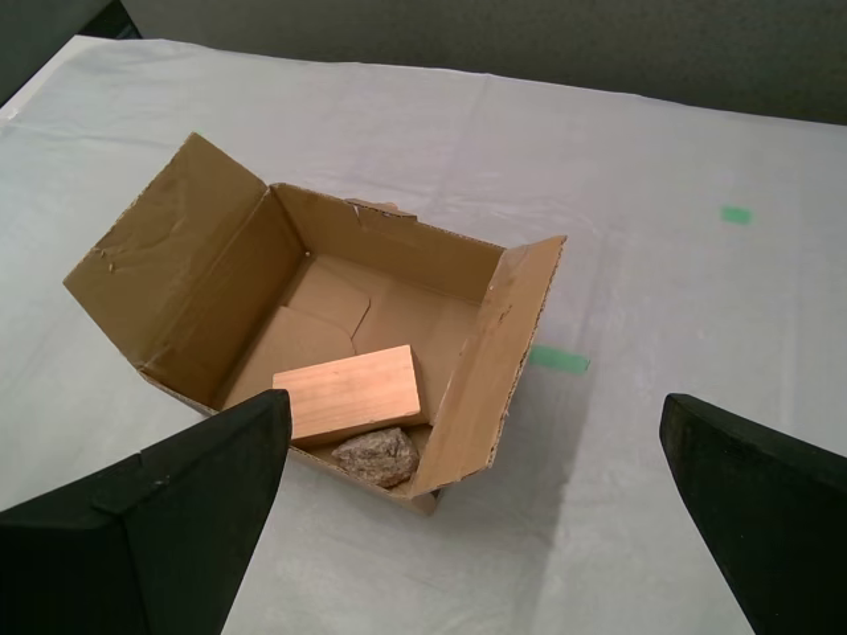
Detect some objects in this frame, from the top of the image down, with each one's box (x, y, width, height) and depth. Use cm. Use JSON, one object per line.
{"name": "cardboard box", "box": [65, 135, 500, 378], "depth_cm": 43.7}
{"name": "green tape piece", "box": [721, 206, 32, 19], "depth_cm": 52.0}
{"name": "wooden block", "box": [273, 345, 153, 102], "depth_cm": 42.1}
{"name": "green tape piece", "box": [528, 345, 62, 29], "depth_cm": 46.8}
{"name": "brown rock", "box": [332, 427, 88, 60], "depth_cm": 40.8}

